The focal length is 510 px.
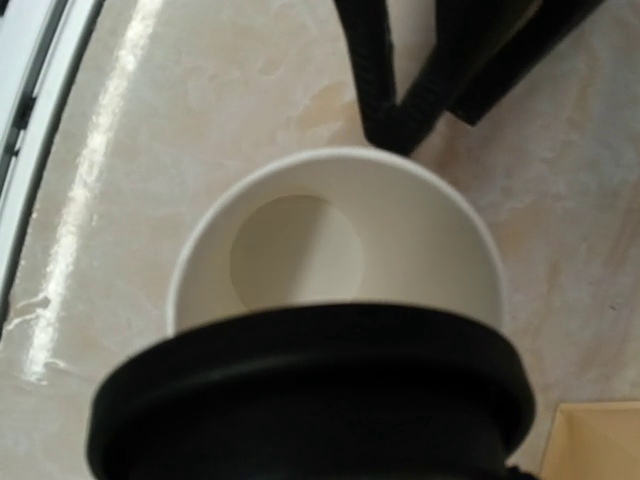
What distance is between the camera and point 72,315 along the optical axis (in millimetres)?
219

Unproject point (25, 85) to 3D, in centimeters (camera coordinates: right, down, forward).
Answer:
(-13.0, -7.0, 20.6)

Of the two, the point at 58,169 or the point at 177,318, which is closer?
the point at 177,318

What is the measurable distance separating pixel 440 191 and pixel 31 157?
0.181m

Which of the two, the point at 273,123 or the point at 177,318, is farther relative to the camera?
the point at 273,123

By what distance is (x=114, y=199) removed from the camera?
216mm

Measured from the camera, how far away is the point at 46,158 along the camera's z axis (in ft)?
0.692

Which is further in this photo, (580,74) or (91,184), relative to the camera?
(580,74)

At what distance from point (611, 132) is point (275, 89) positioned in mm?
180

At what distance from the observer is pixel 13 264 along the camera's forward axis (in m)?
0.213

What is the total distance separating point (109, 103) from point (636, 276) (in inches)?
11.40

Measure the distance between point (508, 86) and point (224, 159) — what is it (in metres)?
0.123

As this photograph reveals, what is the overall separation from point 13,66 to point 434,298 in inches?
8.02

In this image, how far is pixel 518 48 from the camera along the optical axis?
15.1 centimetres

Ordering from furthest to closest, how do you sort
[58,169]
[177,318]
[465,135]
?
[465,135]
[58,169]
[177,318]

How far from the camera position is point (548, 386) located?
10.22 inches

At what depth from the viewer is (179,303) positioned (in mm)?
118

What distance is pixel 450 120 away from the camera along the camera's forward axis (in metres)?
0.236

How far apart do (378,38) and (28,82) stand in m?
0.164

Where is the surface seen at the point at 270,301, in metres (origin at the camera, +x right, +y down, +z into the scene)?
(-0.020, 0.028, 0.231)

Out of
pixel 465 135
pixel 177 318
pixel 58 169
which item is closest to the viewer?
pixel 177 318

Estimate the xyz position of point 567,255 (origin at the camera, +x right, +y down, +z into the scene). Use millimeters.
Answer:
(133, 8, 253)

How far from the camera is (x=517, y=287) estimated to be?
0.250m
